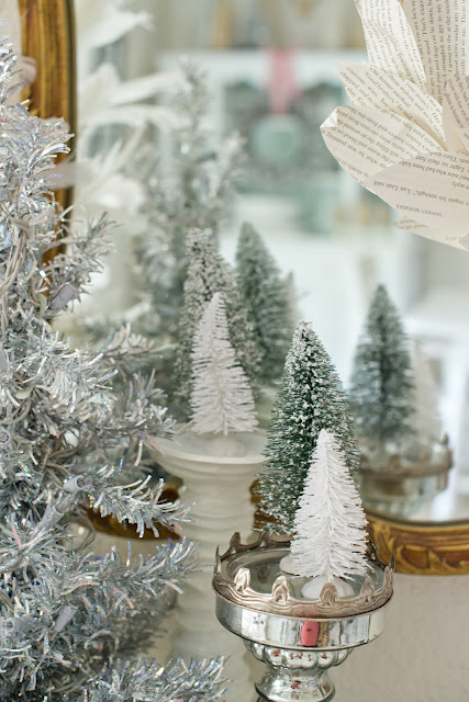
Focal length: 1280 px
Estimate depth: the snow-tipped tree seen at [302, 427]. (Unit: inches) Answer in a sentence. The depth is 34.0 in.
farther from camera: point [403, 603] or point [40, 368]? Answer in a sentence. Point [403, 603] is further away.
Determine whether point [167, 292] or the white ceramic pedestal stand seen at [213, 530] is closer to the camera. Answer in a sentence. The white ceramic pedestal stand seen at [213, 530] is the nearer one.
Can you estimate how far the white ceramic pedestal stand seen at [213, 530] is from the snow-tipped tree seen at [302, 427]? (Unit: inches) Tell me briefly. approx 6.1 in
